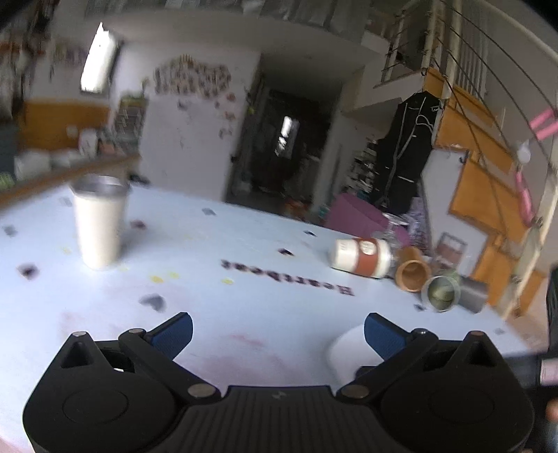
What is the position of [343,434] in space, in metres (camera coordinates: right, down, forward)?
(0.013, 0.037, 0.043)

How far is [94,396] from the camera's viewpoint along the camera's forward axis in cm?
4.7

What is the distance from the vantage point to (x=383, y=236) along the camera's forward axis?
20.30 inches

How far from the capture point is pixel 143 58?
2.02 metres

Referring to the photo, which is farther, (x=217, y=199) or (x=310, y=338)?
(x=217, y=199)

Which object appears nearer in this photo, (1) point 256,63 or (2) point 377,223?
(2) point 377,223

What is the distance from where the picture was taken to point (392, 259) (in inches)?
20.00

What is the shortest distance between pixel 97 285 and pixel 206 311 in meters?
0.14

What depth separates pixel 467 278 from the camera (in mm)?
461

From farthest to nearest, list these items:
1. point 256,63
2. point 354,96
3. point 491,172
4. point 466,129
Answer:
point 256,63, point 354,96, point 466,129, point 491,172

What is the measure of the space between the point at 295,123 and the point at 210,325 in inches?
178.36

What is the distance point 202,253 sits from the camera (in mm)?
400

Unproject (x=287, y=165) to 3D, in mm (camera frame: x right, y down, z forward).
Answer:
(166, -1557, 4371)

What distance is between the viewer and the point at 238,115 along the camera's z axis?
96.14 inches

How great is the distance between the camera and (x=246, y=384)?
8.06 inches

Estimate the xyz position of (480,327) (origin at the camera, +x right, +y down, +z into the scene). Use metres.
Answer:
(0.423, 0.152, 0.407)

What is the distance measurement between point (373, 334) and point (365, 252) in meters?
0.34

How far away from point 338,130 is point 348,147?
0.26 metres

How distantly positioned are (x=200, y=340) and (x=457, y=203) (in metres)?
0.92

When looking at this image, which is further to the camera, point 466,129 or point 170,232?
point 466,129

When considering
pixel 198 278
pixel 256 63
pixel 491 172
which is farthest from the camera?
pixel 256 63

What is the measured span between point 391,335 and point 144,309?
239mm

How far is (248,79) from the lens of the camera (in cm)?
228.0
